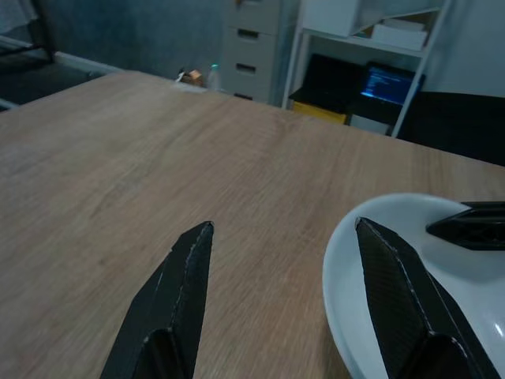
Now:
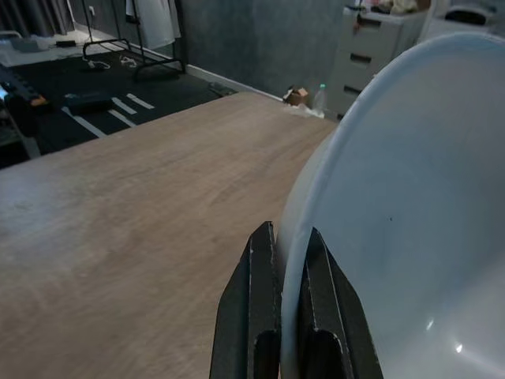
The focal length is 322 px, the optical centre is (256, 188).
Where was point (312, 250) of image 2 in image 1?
on the gripper
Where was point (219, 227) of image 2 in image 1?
[107, 243]
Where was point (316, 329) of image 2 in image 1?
on the gripper
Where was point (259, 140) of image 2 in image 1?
[147, 125]
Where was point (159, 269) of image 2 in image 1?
[17, 327]
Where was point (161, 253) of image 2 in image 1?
[19, 301]
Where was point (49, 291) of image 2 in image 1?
out of view
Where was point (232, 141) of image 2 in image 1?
[113, 130]
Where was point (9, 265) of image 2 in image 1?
out of view
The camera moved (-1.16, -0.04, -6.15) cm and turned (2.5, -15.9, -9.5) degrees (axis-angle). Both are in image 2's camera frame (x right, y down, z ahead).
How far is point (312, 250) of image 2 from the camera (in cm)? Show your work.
In image 1: it moves with the camera, so can't triangulate
Depth by eye ≈ 7.9 cm
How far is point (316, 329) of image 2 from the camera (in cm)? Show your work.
In image 1: it moves with the camera, so can't triangulate
Depth by eye ≈ 6.4 cm
